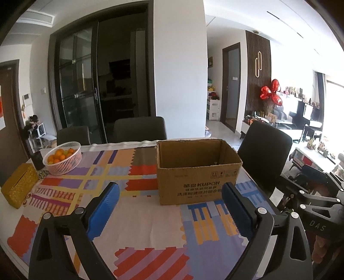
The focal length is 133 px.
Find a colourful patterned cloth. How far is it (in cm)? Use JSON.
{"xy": [150, 228], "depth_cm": 30.9}
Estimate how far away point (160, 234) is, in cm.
29.3
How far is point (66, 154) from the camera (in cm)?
53.8
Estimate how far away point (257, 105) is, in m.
2.20
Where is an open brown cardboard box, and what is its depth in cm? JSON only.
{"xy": [198, 181], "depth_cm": 33.3}
